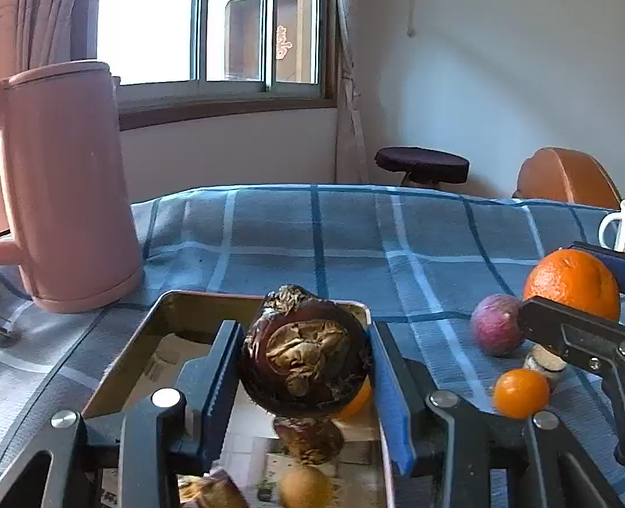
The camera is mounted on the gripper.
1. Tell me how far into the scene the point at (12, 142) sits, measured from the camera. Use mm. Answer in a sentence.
The point at (12, 142) sits 210 mm from the camera.
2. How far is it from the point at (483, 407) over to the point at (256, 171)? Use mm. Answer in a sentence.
The distance of the point at (483, 407) from the point at (256, 171) is about 1659 mm.
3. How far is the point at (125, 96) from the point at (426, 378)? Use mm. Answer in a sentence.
Between the point at (125, 96) and the point at (426, 378), the distance is 1291 mm.
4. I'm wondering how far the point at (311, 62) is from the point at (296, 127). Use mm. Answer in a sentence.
The straight-line distance between the point at (296, 127) and the point at (311, 62) is 588 mm.
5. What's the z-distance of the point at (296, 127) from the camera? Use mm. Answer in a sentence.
The range from the camera to the point at (296, 127) is 1972 mm.
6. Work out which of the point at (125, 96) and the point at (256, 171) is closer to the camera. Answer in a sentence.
Looking at the point at (125, 96) and the point at (256, 171), what sits nearer the lens is the point at (125, 96).
